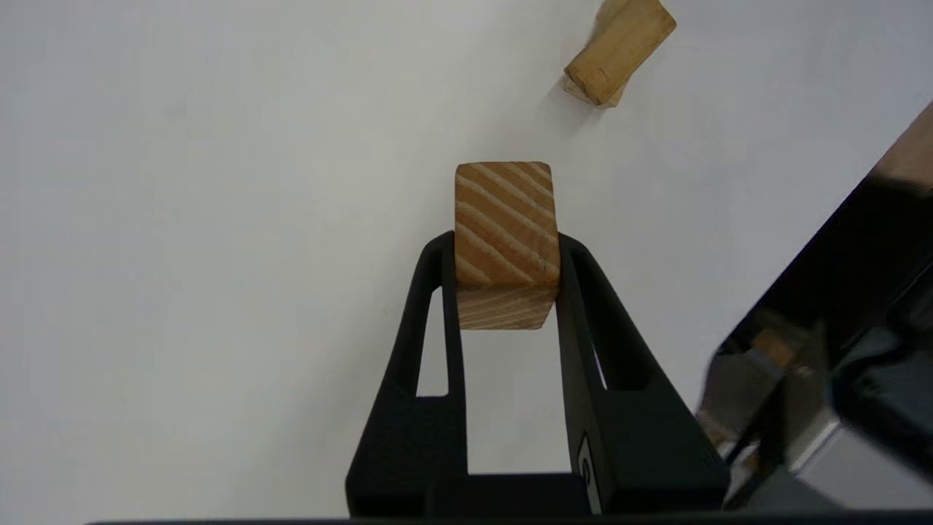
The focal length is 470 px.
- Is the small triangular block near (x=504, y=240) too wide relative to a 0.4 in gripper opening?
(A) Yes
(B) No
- A
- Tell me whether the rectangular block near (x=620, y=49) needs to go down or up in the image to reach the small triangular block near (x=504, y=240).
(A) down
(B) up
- A
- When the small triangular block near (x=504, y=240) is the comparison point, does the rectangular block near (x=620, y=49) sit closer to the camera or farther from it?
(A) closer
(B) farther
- B
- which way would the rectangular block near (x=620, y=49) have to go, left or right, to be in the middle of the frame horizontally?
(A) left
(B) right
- A
